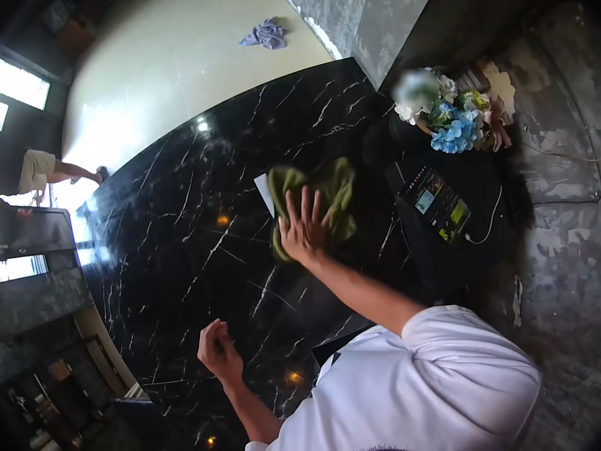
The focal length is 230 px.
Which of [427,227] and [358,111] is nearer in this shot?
[427,227]

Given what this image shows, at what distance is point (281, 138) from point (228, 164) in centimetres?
16.0

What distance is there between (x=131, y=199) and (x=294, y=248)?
22.48 inches

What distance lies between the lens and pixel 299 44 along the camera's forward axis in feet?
5.048

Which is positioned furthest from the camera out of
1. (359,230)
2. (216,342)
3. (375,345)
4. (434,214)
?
(359,230)

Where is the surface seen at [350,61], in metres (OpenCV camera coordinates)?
(0.157, -0.532, 0.598)

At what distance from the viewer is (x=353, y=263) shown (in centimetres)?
58.8

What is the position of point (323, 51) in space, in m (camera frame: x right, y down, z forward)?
(0.182, -1.430, 1.497)

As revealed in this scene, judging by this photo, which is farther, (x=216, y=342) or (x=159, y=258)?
(x=159, y=258)

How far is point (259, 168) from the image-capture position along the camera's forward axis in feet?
1.939

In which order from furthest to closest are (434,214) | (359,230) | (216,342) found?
(359,230) → (434,214) → (216,342)

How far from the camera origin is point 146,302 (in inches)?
24.09

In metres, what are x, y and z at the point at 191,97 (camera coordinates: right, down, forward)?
(-0.869, -1.013, 1.477)

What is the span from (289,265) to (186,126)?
52.0cm

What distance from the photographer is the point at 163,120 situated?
1426mm

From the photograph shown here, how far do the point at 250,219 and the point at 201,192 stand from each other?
0.545ft

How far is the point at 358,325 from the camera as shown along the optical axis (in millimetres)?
588

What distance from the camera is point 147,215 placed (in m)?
0.611

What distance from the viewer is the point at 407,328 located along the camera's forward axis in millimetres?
303

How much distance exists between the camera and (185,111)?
56.56 inches

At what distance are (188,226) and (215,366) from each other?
1.292 ft

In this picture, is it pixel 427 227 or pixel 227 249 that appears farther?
pixel 227 249

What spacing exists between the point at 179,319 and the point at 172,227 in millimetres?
286
